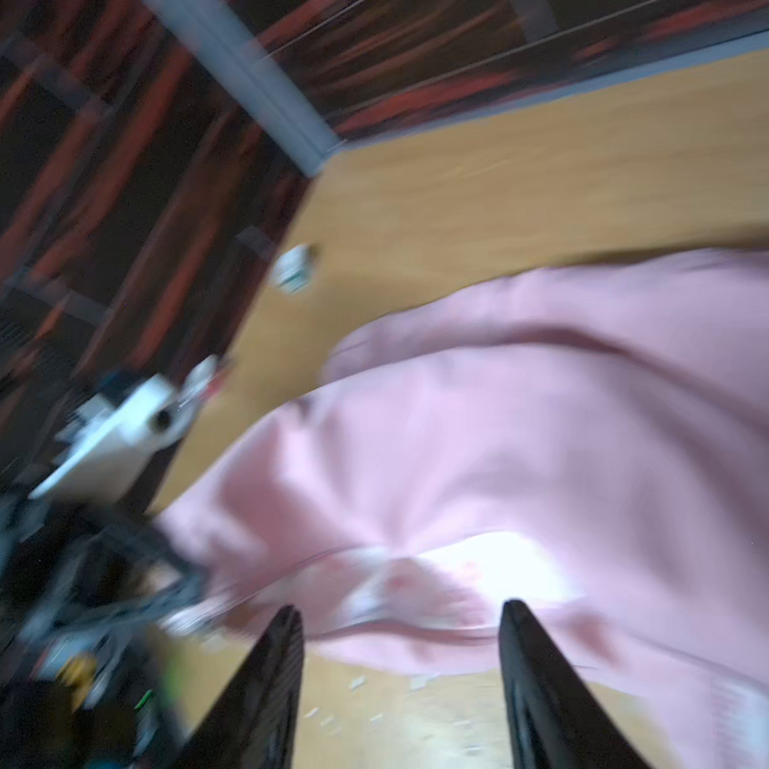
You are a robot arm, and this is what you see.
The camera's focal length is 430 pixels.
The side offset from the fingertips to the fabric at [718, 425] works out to 13.0 cm right.
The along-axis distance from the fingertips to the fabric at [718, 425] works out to 8.2 cm.
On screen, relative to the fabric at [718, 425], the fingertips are lower.
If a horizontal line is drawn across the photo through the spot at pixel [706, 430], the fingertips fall below it.
